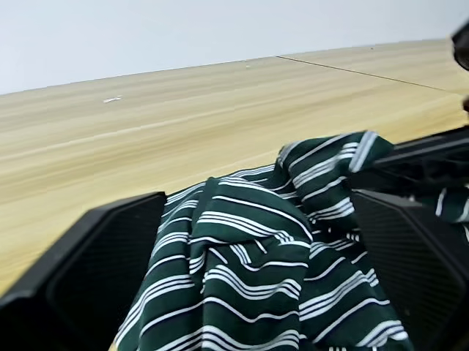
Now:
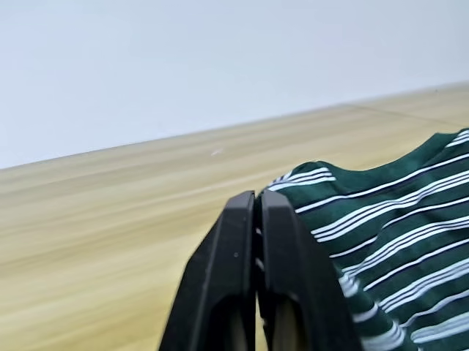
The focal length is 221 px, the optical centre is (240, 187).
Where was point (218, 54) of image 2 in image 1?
out of view
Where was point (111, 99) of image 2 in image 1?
out of view
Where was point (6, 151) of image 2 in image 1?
out of view
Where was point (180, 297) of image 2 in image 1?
on the gripper
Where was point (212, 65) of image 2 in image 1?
out of view
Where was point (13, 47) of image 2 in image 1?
out of view
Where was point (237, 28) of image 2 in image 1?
out of view
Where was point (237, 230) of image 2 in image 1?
on the gripper
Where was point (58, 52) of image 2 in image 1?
out of view
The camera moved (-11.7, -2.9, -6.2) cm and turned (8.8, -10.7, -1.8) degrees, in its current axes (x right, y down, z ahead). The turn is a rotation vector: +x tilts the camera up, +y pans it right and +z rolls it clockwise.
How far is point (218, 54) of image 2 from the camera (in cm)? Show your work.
In image 1: out of view, so can't triangulate
Depth: about 64.8 cm
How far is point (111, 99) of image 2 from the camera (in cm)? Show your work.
In image 1: out of view, so can't triangulate
Depth: about 62.2 cm
